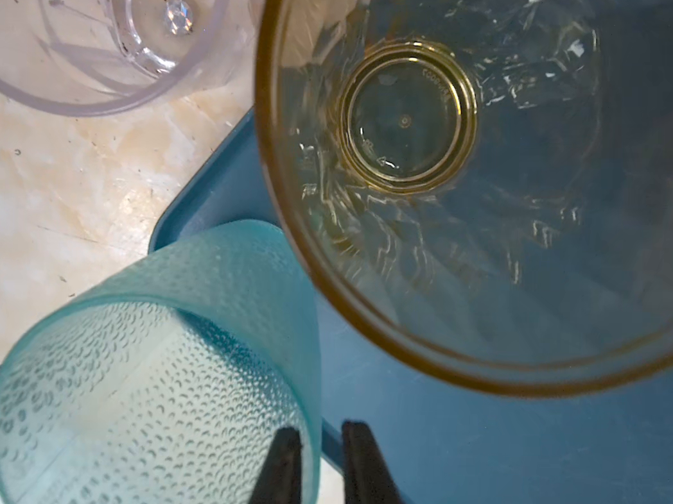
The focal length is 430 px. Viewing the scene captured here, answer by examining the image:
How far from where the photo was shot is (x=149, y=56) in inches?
7.29

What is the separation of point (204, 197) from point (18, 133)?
9.0 cm

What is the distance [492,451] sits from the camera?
24.3 centimetres

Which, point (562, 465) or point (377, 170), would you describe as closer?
point (377, 170)

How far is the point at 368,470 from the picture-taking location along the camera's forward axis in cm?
8.2

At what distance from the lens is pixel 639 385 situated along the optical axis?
0.777 feet

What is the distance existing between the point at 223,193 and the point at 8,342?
13.4 cm

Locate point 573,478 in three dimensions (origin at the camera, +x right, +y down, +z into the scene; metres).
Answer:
(0.127, 0.113, 0.249)

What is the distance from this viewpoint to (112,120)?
0.192 metres

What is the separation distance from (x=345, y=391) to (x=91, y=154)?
0.166 m

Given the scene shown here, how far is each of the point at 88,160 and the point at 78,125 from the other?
0.016m

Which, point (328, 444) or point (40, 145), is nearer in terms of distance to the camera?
point (40, 145)

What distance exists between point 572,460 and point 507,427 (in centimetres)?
4.1

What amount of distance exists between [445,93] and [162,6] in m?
0.131

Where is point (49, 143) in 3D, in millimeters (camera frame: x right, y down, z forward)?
(-134, -47, 192)

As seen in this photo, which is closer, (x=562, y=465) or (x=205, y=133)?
(x=205, y=133)

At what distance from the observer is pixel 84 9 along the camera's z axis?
179 millimetres

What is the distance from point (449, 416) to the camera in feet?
0.775

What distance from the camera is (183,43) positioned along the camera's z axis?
185 millimetres

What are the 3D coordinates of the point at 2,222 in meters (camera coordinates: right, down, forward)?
(-0.161, -0.014, 0.201)

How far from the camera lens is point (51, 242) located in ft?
0.670
